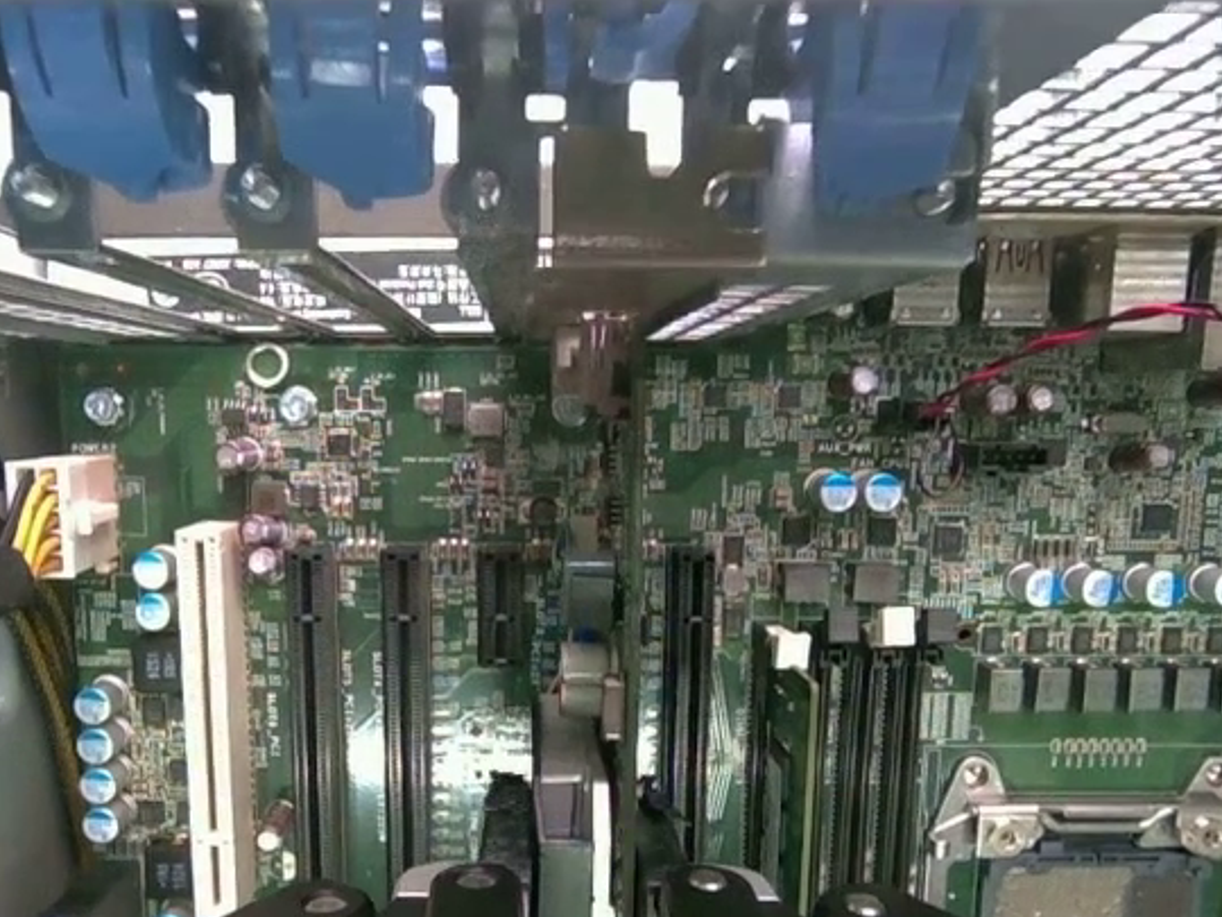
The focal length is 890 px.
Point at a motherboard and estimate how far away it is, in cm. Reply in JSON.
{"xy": [469, 592], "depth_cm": 19.7}
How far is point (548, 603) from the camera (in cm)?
19.7
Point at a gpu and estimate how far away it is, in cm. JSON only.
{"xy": [580, 727], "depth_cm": 14.6}
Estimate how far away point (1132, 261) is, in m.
0.160
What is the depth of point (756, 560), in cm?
19.6
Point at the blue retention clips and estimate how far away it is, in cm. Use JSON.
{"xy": [320, 93], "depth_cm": 6.7}
